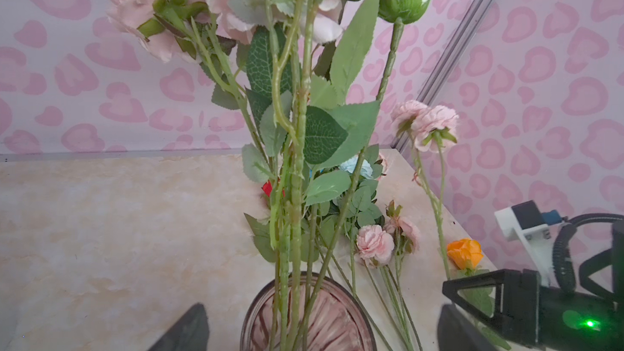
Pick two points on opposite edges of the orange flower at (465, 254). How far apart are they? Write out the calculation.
True span: about 6.2 cm
Endpoints: (450, 258), (481, 250)
Span in pixels = sqrt((481 - 450)^2 + (258 - 250)^2) = 32 px
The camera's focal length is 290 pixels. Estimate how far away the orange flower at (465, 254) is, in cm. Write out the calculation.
Distance from the camera = focal length * true span / span in pixels = 290 * 6.2 / 32 = 56.2 cm
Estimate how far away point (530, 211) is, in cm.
33.1
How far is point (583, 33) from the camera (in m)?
0.560
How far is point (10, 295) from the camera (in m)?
0.325
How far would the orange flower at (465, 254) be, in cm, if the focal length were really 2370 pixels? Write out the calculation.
Distance from the camera = focal length * true span / span in pixels = 2370 * 6.2 / 32 = 459.2 cm
